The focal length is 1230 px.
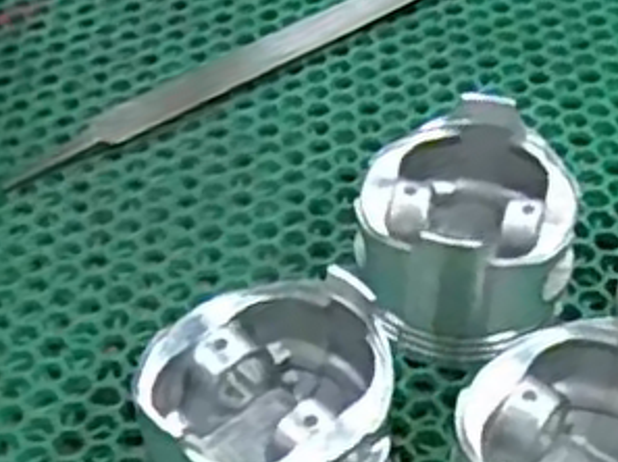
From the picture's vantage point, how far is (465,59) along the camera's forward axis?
1.740ft

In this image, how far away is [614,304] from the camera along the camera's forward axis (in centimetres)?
42.3

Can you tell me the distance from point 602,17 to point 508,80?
0.06 metres

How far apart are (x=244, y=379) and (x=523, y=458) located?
86 millimetres

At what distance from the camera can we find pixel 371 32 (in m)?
0.54

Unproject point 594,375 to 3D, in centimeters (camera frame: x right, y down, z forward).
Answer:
(8.5, 4.3, 36.5)

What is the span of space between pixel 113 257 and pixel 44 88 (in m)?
0.11

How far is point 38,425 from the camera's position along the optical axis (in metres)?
0.40

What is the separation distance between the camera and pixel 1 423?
0.40 metres

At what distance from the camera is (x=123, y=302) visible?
17.11 inches

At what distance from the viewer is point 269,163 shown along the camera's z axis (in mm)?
483

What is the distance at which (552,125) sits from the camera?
500 millimetres

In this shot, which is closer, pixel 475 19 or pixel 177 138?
pixel 177 138

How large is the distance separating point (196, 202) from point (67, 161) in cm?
5.9

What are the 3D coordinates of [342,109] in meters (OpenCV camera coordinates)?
(0.014, -0.049, 0.506)

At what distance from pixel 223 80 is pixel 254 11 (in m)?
0.05

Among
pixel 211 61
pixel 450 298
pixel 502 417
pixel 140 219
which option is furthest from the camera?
pixel 211 61

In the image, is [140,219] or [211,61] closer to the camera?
[140,219]

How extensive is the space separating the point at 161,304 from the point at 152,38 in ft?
0.53

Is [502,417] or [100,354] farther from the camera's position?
[100,354]

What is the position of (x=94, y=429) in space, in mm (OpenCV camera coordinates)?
(-69, 64, 392)

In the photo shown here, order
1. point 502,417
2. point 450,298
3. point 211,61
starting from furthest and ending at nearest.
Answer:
point 211,61, point 450,298, point 502,417

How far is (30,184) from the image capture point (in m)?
0.48
